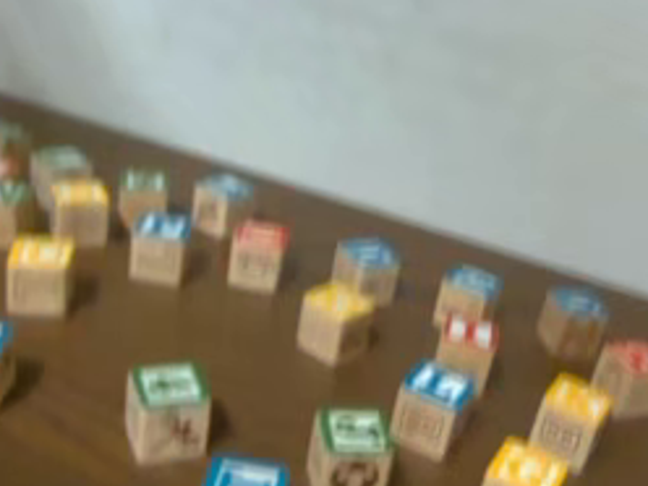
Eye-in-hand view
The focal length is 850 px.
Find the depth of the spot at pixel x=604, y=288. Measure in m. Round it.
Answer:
0.61 meters
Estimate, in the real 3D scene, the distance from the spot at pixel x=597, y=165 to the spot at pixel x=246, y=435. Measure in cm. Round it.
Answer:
33 centimeters
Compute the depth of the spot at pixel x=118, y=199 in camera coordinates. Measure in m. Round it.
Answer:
0.56 meters
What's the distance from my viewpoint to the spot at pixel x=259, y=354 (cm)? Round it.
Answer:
47 centimeters
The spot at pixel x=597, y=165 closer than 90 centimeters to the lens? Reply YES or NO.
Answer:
YES
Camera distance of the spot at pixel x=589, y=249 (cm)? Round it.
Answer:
62 centimeters
